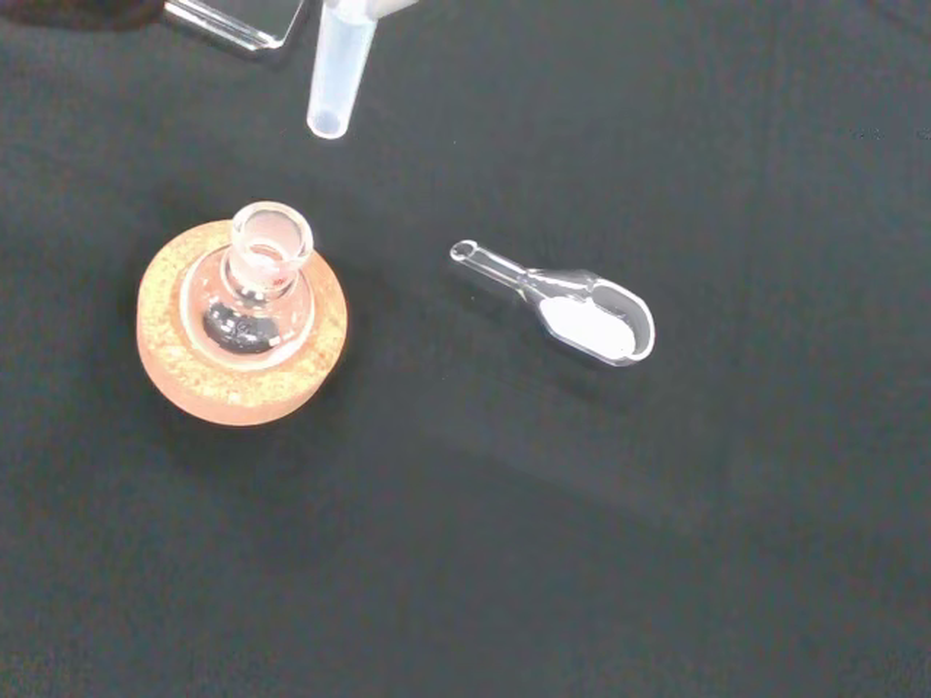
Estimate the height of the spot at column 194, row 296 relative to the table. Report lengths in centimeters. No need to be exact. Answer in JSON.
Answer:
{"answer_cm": 3}
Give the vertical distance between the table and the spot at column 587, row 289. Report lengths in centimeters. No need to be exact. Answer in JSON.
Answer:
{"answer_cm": 2}
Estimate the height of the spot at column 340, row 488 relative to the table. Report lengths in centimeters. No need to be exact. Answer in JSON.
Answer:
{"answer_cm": 0}
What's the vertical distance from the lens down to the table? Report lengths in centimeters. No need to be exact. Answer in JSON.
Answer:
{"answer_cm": 36}
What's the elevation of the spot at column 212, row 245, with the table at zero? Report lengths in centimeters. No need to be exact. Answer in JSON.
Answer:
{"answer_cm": 3}
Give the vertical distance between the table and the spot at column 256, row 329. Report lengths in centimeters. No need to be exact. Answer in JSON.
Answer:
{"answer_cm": 4}
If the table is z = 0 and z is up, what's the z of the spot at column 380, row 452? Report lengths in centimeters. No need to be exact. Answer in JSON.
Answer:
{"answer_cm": 0}
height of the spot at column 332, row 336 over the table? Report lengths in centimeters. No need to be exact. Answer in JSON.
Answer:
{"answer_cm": 3}
